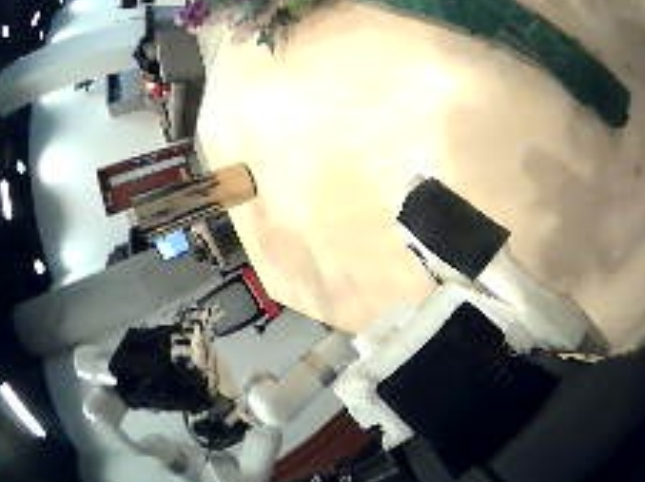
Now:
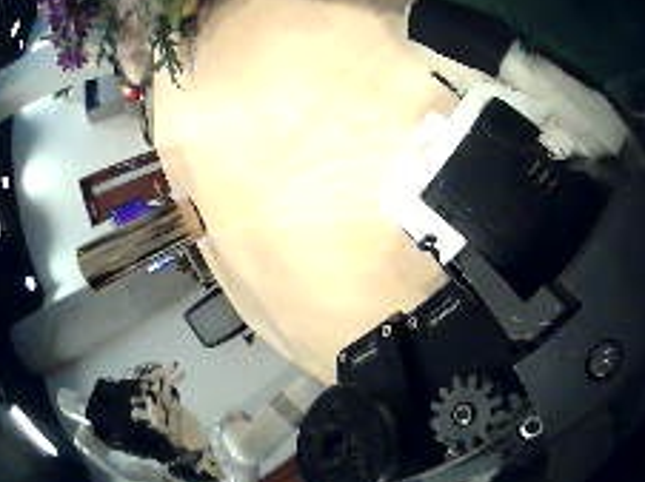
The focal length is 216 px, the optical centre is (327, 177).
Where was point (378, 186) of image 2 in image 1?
[424, 102]
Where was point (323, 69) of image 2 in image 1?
[398, 49]
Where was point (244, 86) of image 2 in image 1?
[340, 59]
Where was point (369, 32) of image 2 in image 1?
[421, 33]
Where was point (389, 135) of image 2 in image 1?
[430, 76]
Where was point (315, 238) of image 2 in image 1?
[382, 147]
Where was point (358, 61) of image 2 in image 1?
[415, 45]
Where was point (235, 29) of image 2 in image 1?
[336, 25]
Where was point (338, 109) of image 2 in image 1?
[404, 67]
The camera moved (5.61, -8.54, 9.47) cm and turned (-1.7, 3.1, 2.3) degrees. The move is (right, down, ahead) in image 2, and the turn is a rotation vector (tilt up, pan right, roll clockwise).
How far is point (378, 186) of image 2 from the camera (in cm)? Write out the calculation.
Same point in image 1: (424, 102)
Lens distortion: too large to triangulate
Depth ≈ 9.9 cm
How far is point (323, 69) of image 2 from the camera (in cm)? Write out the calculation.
Same point in image 1: (398, 49)
Lens distortion: too large to triangulate
Depth ≈ 9.5 cm
